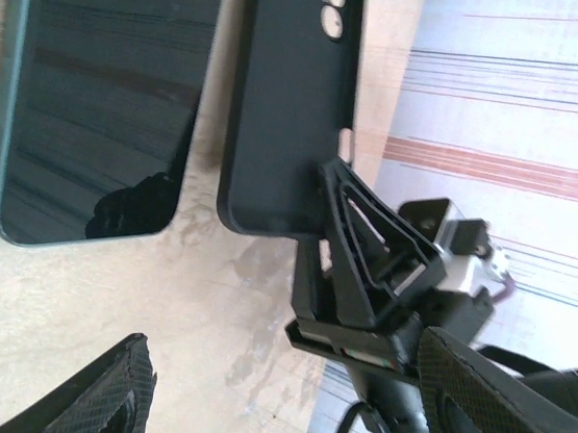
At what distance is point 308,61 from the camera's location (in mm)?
199

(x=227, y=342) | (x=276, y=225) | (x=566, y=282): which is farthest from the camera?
(x=566, y=282)

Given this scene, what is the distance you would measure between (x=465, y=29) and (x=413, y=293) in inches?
15.21

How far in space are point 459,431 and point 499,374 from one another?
1.9 cm

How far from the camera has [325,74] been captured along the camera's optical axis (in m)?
0.208

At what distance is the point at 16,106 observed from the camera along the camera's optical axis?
0.342 feet

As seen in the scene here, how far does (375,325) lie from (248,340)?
121mm

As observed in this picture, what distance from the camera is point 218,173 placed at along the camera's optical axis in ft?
0.654

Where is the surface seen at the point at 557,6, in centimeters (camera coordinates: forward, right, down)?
(42.2, 27.9, -21.8)

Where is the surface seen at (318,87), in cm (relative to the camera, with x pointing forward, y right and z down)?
(20.5, 1.5, -6.5)

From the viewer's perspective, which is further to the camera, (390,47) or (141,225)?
(390,47)

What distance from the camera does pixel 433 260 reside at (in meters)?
0.215

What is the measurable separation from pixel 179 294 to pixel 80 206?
0.272ft

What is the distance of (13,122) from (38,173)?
1.6 cm

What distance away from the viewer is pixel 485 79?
454 mm

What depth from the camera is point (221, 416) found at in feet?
0.913

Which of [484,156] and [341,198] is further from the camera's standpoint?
[484,156]

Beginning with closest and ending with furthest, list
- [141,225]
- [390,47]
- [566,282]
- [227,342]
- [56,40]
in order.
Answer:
1. [56,40]
2. [141,225]
3. [227,342]
4. [390,47]
5. [566,282]

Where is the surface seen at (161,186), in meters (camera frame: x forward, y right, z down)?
(0.158, -0.050, -0.012)

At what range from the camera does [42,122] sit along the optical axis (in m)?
0.111

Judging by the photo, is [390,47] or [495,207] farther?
[495,207]

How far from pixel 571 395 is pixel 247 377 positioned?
196 mm

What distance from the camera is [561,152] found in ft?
1.395
